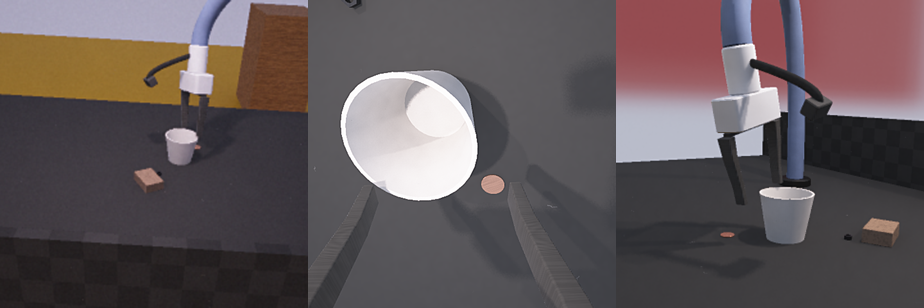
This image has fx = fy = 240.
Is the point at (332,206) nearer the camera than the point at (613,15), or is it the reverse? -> the point at (613,15)
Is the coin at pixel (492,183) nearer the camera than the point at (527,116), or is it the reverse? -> the point at (527,116)
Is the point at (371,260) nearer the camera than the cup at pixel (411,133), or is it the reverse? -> the cup at pixel (411,133)
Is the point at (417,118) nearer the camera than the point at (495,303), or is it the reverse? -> the point at (417,118)
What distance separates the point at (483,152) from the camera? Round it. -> 9 inches
